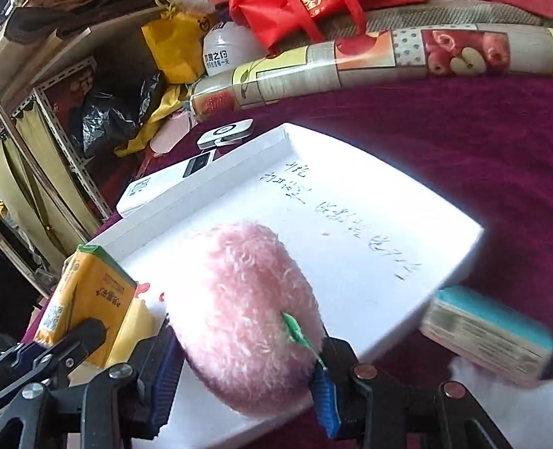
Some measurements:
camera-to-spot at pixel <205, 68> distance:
0.78 m
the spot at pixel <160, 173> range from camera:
0.40 m
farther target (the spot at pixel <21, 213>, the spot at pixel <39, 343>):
the spot at pixel <21, 213>
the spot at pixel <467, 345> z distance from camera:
0.12 m
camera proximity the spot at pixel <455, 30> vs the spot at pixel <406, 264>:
the spot at pixel <406, 264>
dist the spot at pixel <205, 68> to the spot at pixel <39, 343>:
0.84 m
